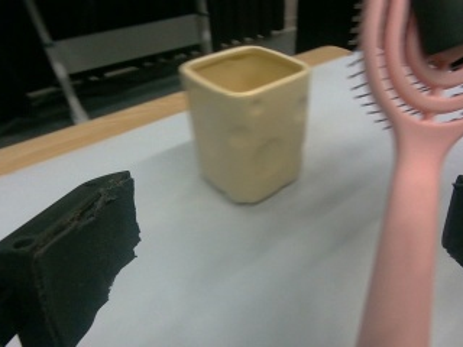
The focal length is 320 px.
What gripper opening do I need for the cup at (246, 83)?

The cup at (246, 83) measures 9.7 centimetres across.

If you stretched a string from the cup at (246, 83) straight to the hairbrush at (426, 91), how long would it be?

From the cup at (246, 83) to the hairbrush at (426, 91) it is 19.3 centimetres.

